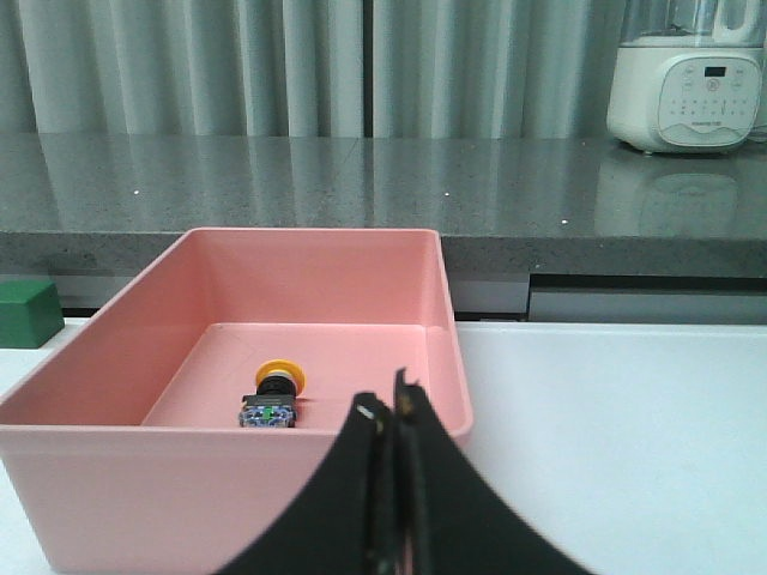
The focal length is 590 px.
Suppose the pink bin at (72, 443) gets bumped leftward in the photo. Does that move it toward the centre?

no

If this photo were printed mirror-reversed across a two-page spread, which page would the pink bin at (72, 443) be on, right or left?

right

